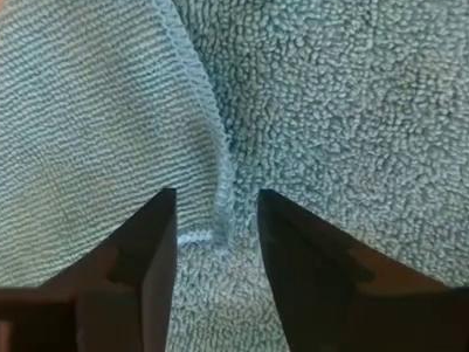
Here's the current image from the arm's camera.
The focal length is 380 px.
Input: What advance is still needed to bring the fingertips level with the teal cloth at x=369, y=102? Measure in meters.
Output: 0.006m.
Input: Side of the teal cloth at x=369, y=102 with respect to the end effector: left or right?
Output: Right.
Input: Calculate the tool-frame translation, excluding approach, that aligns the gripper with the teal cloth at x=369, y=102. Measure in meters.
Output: Right 0.039m and up 0.029m.
